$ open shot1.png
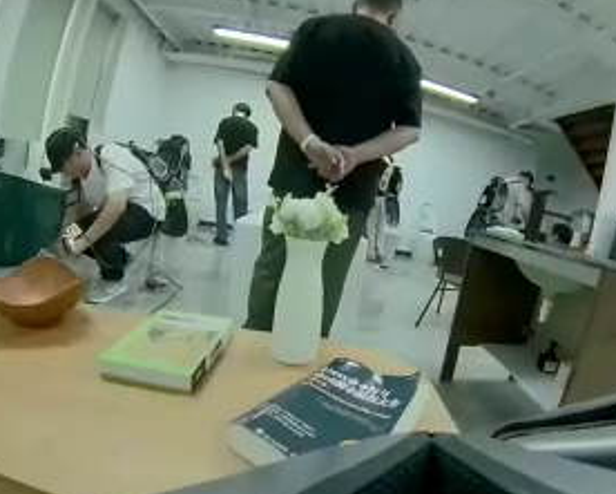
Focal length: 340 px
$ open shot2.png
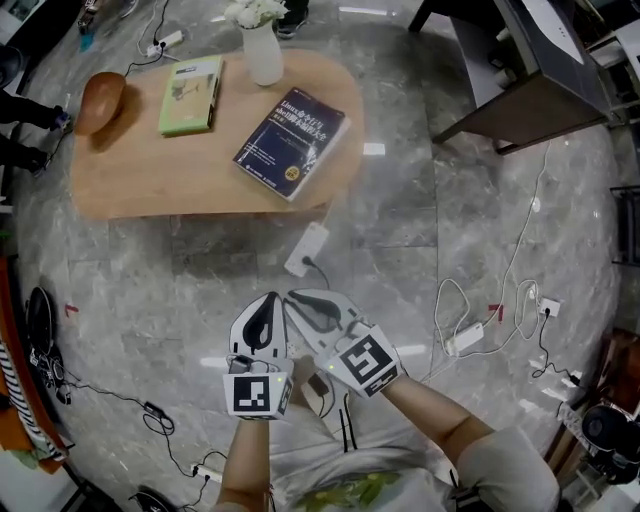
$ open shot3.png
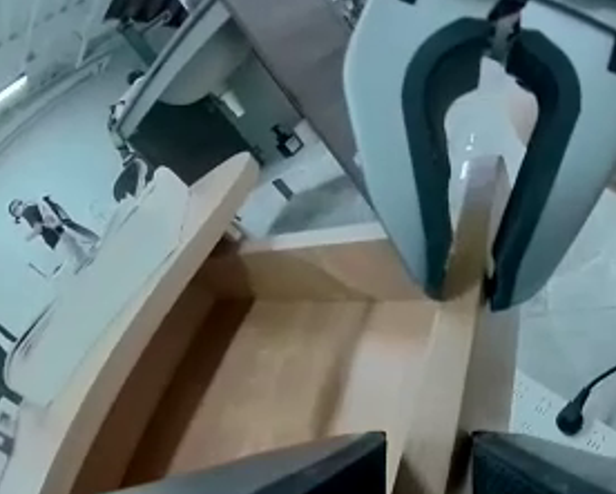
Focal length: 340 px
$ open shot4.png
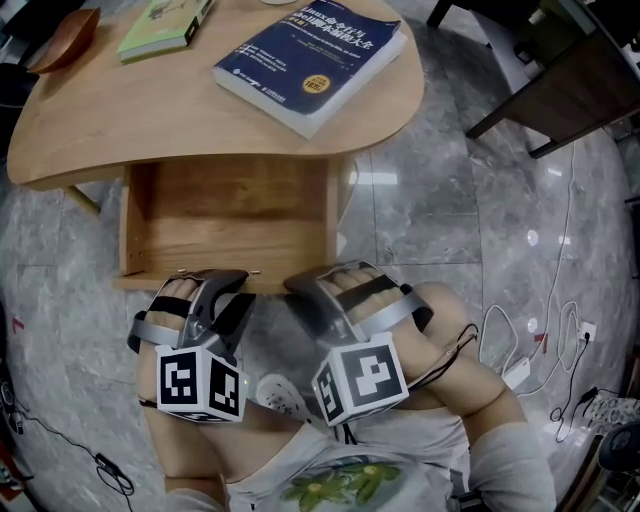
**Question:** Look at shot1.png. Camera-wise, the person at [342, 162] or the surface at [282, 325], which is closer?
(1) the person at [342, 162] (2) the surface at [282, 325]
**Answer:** (2)

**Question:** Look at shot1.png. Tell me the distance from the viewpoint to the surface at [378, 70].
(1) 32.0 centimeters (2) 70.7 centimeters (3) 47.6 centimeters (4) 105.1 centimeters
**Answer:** (4)

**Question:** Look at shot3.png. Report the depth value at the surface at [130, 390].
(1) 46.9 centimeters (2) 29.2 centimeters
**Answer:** (2)

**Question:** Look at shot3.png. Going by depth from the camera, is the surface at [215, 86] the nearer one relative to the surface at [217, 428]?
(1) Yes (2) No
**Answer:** (2)

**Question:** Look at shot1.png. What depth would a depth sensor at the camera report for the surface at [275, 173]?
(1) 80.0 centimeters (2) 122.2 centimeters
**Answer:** (2)

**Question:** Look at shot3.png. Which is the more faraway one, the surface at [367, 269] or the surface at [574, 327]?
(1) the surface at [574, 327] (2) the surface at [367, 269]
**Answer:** (1)

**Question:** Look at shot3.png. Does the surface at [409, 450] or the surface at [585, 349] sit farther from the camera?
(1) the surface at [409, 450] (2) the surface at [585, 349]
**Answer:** (2)

